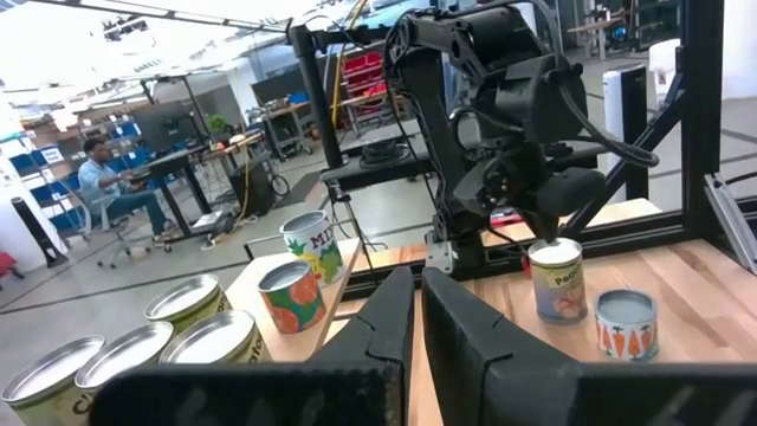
Kindly provide the distance between the silver-topped tomato-labelled can at pixel x=193, y=301 and the tomato can at pixel x=288, y=285. 9 centimeters
Farther one, the tomato can at pixel x=288, y=285 or the silver-topped tomato-labelled can at pixel x=193, y=301? The tomato can
I'm about to grab the tomato can at pixel x=288, y=285. How wide is it? 6 centimeters
